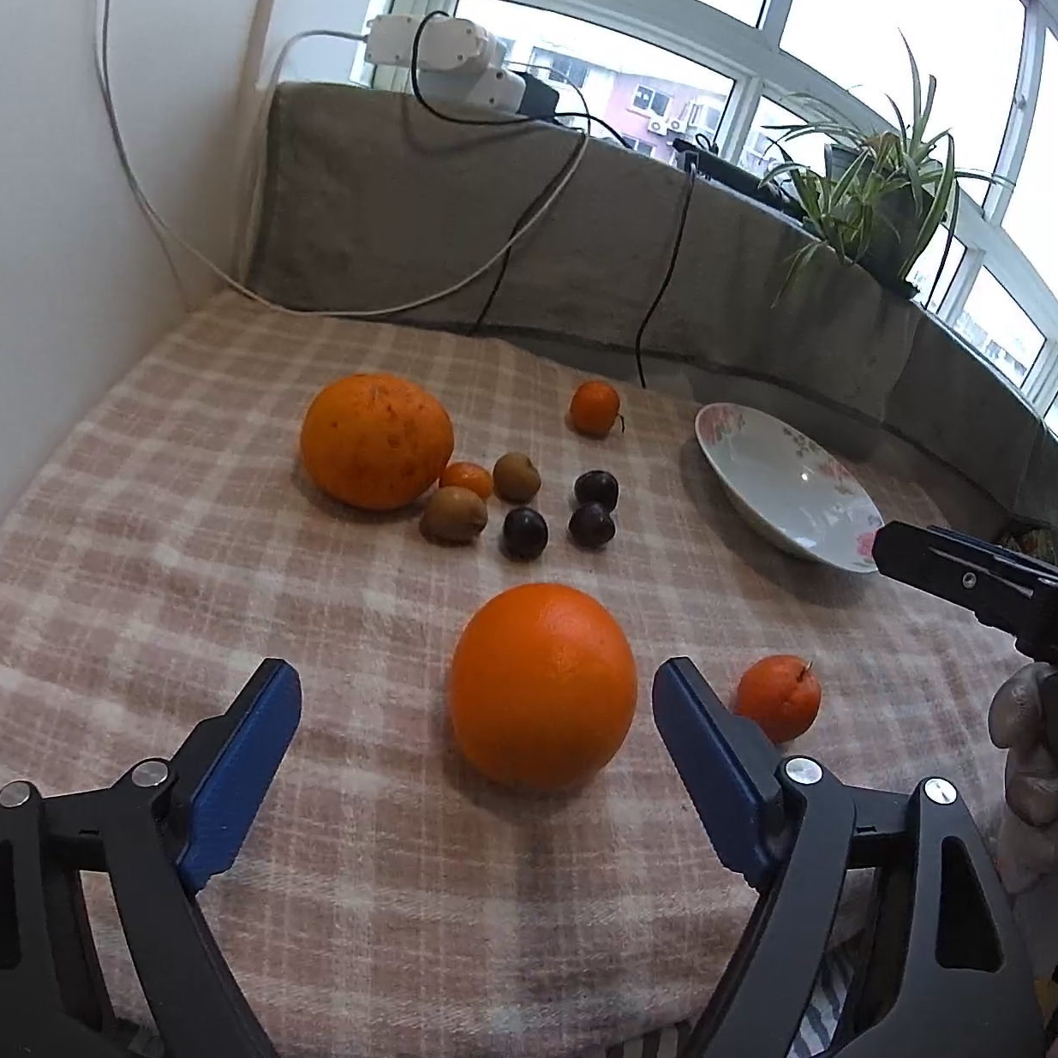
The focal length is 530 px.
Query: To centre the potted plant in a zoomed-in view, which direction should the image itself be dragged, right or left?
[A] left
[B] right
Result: A
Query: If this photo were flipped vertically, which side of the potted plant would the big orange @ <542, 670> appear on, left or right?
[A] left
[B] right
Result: A
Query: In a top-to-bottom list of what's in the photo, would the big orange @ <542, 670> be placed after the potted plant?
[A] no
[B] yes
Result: B
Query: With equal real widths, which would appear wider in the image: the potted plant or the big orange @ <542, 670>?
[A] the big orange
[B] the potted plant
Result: A
